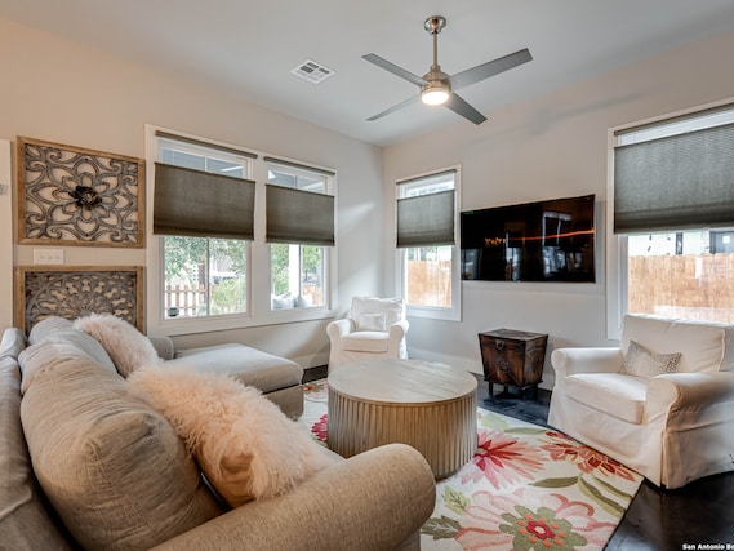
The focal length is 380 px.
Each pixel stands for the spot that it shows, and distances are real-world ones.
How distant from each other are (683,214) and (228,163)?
4208 millimetres

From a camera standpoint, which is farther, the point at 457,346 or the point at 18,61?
the point at 457,346

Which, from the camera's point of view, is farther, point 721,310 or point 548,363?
point 548,363

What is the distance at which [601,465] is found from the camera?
230cm

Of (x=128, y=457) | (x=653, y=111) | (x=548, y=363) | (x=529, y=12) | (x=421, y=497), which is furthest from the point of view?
(x=548, y=363)

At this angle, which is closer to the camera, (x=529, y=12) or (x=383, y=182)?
(x=529, y=12)

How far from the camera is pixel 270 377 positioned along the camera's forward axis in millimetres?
2864

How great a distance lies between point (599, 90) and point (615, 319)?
2123mm

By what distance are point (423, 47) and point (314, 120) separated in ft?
6.11

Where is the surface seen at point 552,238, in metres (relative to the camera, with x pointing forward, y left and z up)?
(3.64, -1.84, 0.37)

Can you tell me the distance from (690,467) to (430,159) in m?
3.95

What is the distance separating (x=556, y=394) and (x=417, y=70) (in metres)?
2.98

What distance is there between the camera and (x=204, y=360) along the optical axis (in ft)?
9.82

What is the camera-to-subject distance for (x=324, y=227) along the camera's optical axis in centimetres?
473

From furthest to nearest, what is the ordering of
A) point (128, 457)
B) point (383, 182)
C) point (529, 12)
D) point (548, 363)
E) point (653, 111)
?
point (383, 182), point (548, 363), point (653, 111), point (529, 12), point (128, 457)

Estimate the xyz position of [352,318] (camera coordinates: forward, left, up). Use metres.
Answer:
(4.62, 0.16, -0.52)

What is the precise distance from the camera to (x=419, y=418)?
82.5 inches

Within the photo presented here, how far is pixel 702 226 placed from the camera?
9.27ft

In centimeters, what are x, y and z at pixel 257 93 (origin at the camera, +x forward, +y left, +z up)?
(389, 111, 186)

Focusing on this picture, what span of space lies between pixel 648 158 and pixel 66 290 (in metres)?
4.92

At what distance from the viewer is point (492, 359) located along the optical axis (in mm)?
3603

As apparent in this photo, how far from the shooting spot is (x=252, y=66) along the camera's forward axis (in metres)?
3.39

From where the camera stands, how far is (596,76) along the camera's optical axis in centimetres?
343
